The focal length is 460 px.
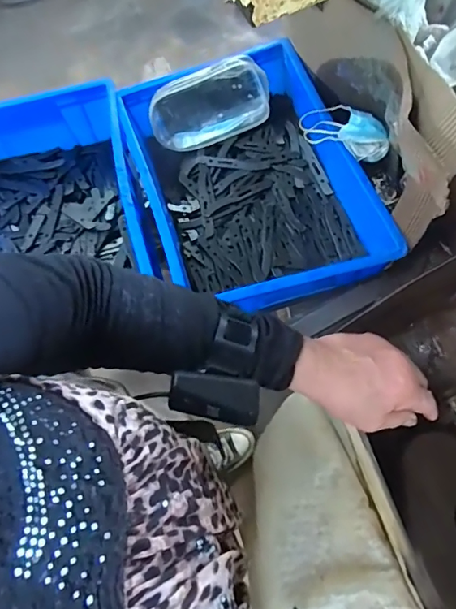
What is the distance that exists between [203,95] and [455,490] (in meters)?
0.633

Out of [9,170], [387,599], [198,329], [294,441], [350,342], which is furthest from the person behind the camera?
[9,170]

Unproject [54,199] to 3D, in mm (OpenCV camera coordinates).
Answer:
(-281, -176, 740)

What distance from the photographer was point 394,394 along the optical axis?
40.4 centimetres

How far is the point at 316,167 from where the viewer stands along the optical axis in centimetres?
71.6

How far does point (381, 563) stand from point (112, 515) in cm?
39.1

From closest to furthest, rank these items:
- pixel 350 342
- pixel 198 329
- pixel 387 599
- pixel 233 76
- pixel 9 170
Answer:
pixel 198 329, pixel 350 342, pixel 387 599, pixel 233 76, pixel 9 170

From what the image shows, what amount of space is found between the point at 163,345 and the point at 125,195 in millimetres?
329

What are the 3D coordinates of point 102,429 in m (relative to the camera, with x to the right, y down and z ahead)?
(-0.065, 0.063, 0.257)

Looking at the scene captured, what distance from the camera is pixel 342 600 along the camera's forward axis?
0.530 m

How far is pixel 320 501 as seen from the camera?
1.837 ft

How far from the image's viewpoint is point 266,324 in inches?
15.78

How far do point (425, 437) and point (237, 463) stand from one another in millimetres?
759

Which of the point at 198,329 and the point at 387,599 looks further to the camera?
the point at 387,599

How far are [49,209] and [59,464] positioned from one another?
589mm

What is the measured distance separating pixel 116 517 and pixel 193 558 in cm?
4.5

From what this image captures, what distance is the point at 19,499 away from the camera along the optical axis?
21.1cm

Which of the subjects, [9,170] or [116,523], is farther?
[9,170]

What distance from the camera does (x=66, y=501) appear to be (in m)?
0.226

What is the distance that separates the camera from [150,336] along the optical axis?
361mm

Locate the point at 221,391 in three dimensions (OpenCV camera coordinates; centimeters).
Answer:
(-0.4, 6.4, 37.1)

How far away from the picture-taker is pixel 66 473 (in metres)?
0.233

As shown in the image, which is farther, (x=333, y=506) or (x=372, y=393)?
(x=333, y=506)
